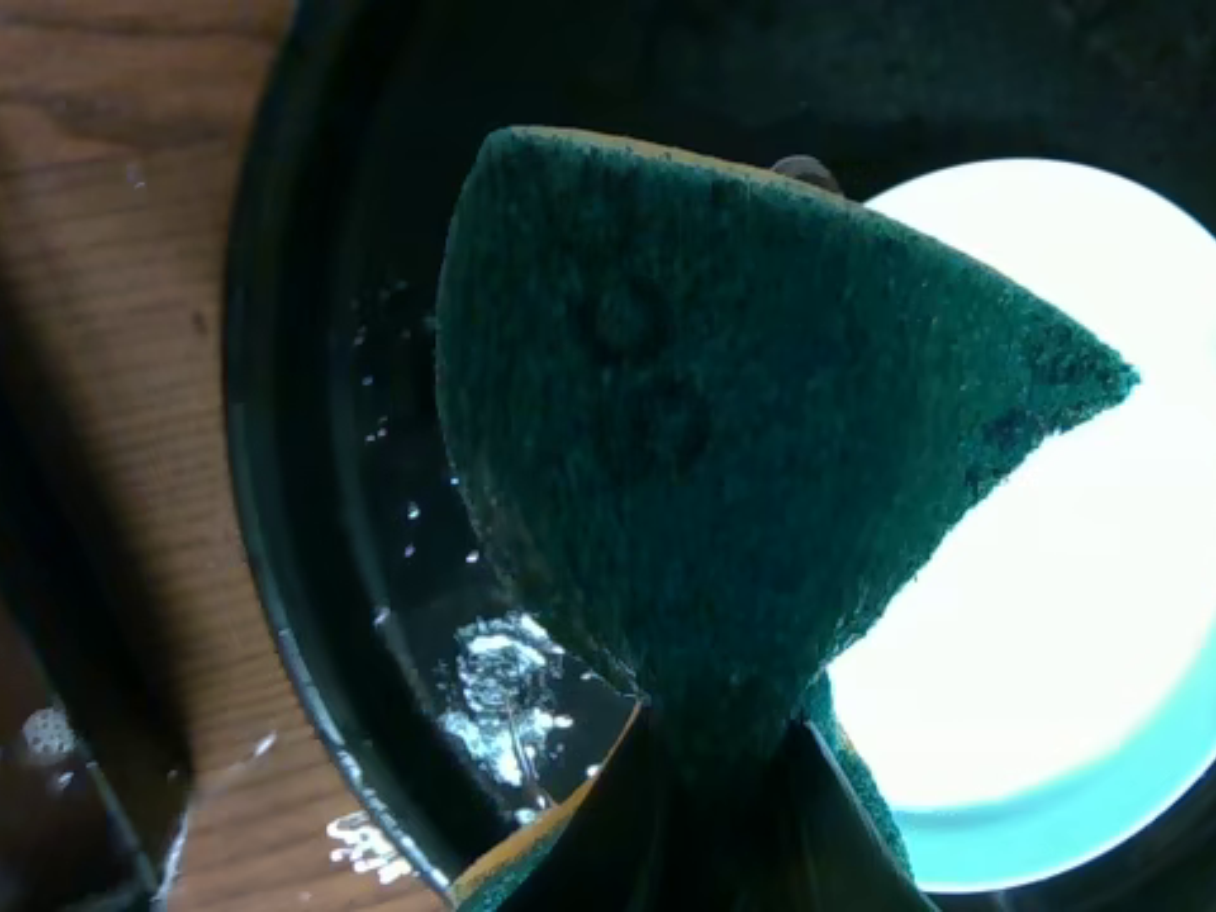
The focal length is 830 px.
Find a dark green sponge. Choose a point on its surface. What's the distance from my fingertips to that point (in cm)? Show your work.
Where the fingertips would meet: at (712, 748), depth ≈ 9.5 cm
Dark green sponge: at (751, 381), depth ≈ 7.4 cm
Forward = object depth - fingertip depth = 7.4 - 9.5 = -2.1 cm
Right of the fingertips ≈ 0.4 cm
Down from the fingertips ≈ -4.0 cm
Straight-line distance = sqrt(forward^2 + right^2 + down^2) = sqrt((-2.1)^2 + 0.4^2 + (-4.0)^2) = 4.5 cm
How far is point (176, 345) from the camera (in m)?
0.168
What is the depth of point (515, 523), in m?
0.077
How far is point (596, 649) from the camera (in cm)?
7.9
